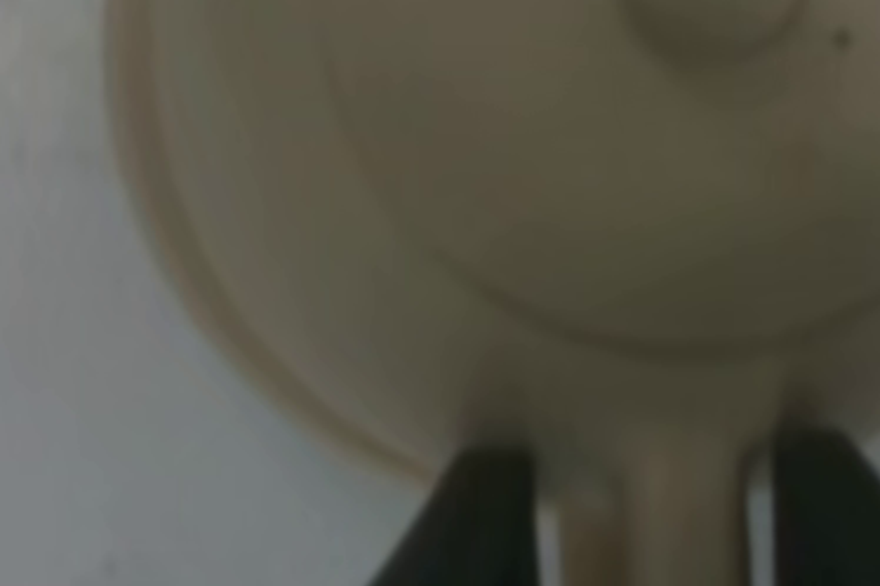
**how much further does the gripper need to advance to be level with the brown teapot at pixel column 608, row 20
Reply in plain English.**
Looks like 5.6 centimeters.

